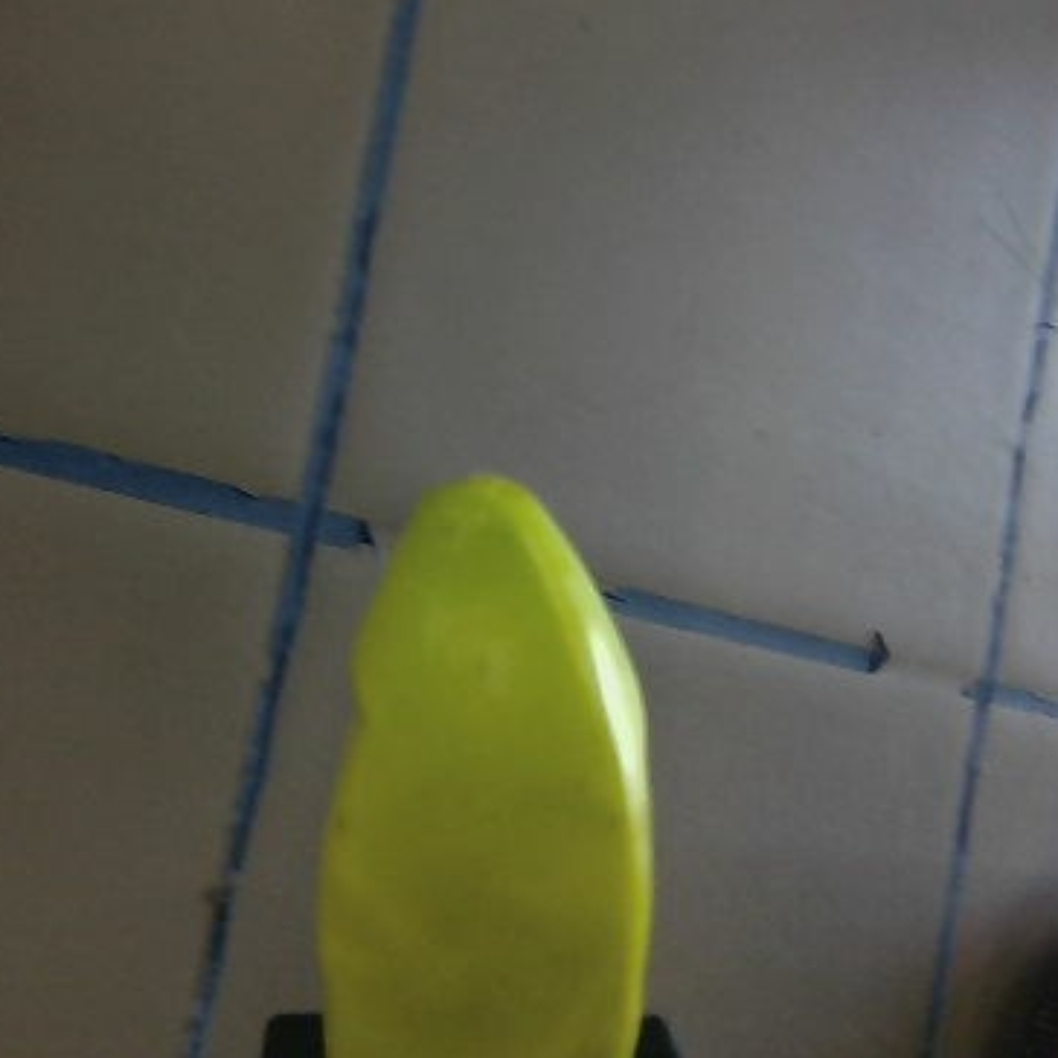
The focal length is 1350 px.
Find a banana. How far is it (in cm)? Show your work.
Location: (486, 850)
Edges: (344, 768), (646, 768)
Apparent size = 646 - 344 = 302 px
Actual size ≈ 3.7 cm
Distance = focal length × actual size / apparent size = 1350 × 3.7 / 302 = 16.5 cm
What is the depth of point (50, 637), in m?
0.368
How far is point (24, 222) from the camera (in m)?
0.359
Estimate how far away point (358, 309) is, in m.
0.427
